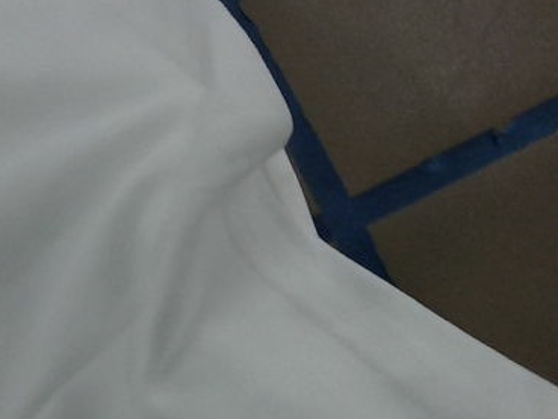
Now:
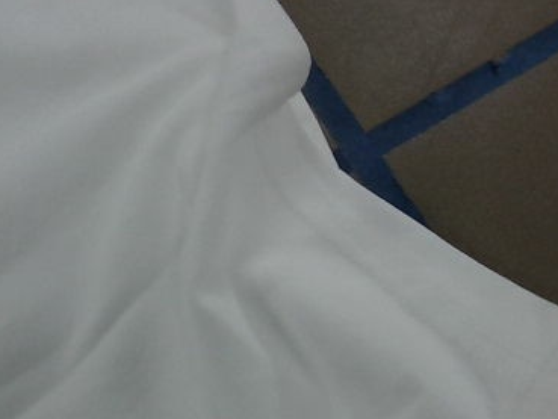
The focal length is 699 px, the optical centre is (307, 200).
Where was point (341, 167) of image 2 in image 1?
[320, 235]
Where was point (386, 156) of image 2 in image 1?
[370, 227]
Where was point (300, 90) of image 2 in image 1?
[281, 147]
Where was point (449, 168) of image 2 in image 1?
[438, 248]
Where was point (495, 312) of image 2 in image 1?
out of view
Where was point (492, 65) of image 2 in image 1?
[493, 134]
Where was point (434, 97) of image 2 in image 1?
[428, 164]
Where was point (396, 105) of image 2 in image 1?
[386, 169]
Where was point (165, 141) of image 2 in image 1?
[132, 189]
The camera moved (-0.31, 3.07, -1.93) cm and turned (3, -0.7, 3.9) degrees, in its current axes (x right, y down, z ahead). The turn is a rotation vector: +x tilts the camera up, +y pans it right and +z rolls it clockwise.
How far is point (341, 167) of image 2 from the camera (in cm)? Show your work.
Match in image 1: (320, 235)
Lens distortion: small
With the camera's turn undone = (320, 235) rotated by (-3, 0.7, -3.9) degrees = (332, 271)
Disparity in y = 271 - 167 = 104 px
Pixels from centre = 271 - 200 = 71 px
Depth = (focal length × move down - pixels from centre × move ahead) / disparity = (699 × 3.07 - 71 × (-1.93)) / 104 = (2145.93 - (-137.03)) / 104 = 2282.96 / 104 = 22.0 cm
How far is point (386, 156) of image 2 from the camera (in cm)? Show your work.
Match in image 1: (370, 227)
Lens distortion: small
With the camera's turn undone = (370, 227) rotated by (-3, 0.7, -3.9) degrees = (382, 259)
Disparity in y = 259 - 156 = 103 px
Pixels from centre = 259 - 200 = 59 px
Depth = (focal length × move down - pixels from centre × move ahead) / disparity = (699 × 3.07 - 59 × (-1.93)) / 103 = (2145.93 - (-113.87)) / 103 = 2259.8 / 103 = 21.9 cm
